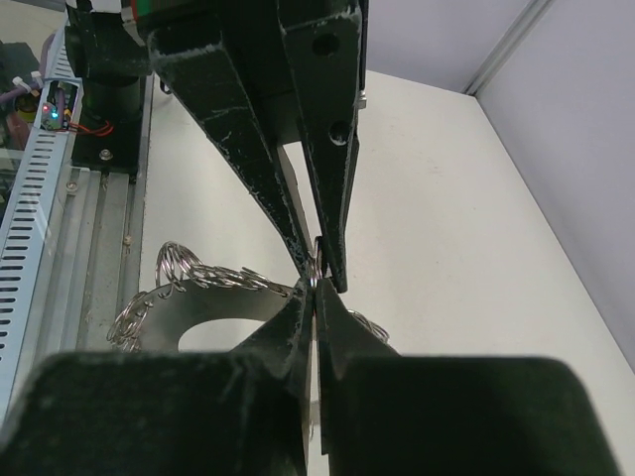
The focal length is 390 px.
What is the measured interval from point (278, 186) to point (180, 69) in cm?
5.2

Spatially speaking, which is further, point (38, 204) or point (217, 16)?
point (38, 204)

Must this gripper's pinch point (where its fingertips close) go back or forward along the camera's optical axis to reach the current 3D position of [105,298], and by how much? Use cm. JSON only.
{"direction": "forward", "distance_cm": 23.1}

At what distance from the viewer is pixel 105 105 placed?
0.465 meters

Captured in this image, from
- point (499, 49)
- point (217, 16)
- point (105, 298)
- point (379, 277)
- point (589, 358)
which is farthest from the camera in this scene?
point (499, 49)

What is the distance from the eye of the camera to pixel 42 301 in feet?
1.174

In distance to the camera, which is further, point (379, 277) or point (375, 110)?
point (375, 110)

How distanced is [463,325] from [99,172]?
499 millimetres

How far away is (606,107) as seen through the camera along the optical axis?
26.30 inches

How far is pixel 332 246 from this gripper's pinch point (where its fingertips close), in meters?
0.020

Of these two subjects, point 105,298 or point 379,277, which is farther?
point 379,277

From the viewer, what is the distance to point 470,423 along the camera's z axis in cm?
3.1

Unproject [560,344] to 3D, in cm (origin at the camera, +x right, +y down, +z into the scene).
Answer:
(35.2, 15.1, 55.8)

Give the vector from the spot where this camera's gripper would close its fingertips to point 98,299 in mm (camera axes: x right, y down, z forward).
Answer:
(-215, 41, 228)

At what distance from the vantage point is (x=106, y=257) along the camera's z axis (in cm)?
40.3

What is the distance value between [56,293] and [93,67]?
23.5cm

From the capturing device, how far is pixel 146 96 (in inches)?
21.15

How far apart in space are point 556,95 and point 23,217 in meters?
0.893

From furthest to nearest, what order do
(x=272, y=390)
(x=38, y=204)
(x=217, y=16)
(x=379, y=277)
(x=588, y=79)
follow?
(x=588, y=79) → (x=379, y=277) → (x=38, y=204) → (x=217, y=16) → (x=272, y=390)

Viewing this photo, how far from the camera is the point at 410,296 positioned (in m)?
0.511

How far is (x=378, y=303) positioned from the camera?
1.594 feet

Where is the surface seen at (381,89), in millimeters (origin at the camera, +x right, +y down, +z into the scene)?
(126, -305, 776)

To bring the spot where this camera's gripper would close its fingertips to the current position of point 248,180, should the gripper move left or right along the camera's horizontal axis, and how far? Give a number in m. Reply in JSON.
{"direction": "left", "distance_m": 0.024}

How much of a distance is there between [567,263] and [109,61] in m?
0.750

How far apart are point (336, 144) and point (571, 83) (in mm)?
804

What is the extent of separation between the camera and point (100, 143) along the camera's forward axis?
1.535ft

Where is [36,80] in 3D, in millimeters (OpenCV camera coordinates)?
(-359, -203, 485)
